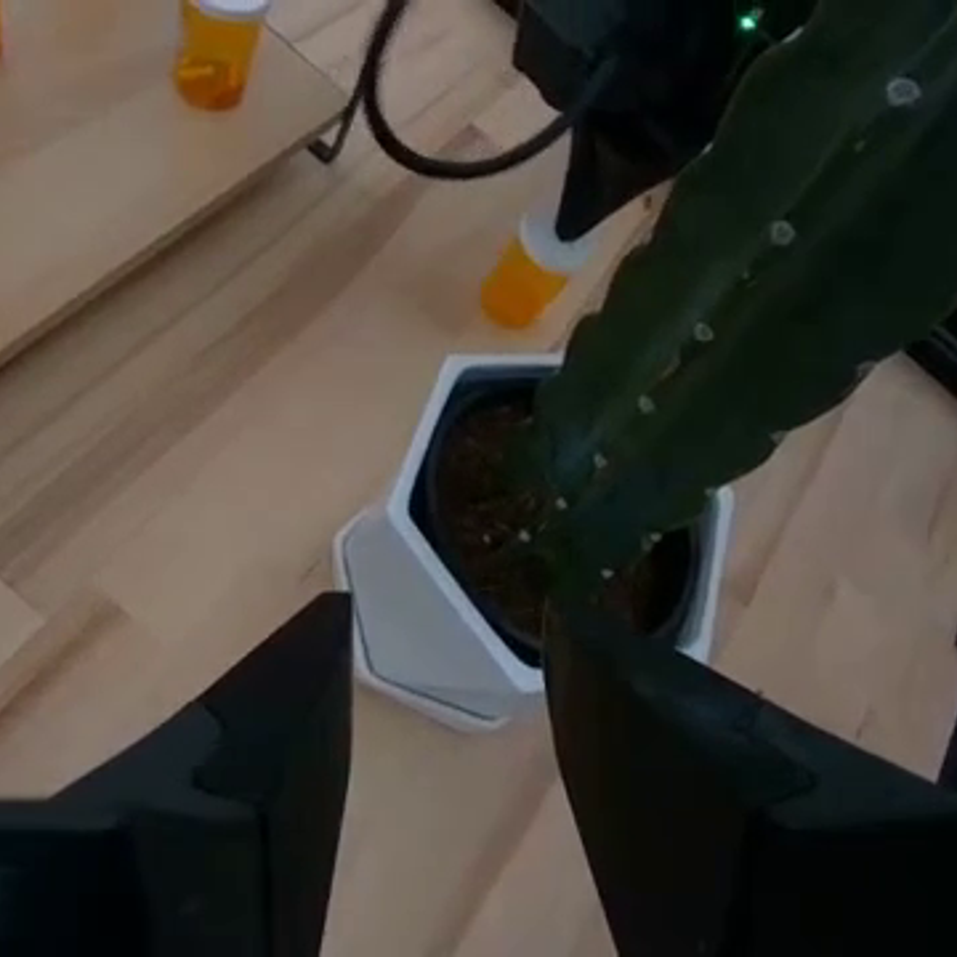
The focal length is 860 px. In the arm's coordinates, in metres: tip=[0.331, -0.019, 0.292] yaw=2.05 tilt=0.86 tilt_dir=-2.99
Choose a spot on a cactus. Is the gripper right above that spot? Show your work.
Cactus: at (915, 115)
Going straight down, the gripper lands at: (163, 826)
Offset right in the picture ≈ 0.082 m
Offset up in the picture ≈ 0.096 m
Picture right, in the arm's axes = (cos(yaw), sin(yaw)) = (cos(2.05), sin(2.05)) = (-0.461, 0.887)
Picture up, in the arm's axes = (-sin(yaw), cos(yaw)) = (-0.887, -0.461)
Move = offset right × picture right + offset up × picture up = 0.082 × (-0.461, 0.887) + 0.096 × (-0.887, -0.461) = (-0.123, 0.028) m
Goal = tip + move = (0.331, -0.019) + (-0.123, 0.028) = (0.208, 0.009) m
Distance to move = √((-0.123)² + 0.028²) = 0.126 m
Lined up (within 0.02 m)? 0.126 ≥ 0.02, so no
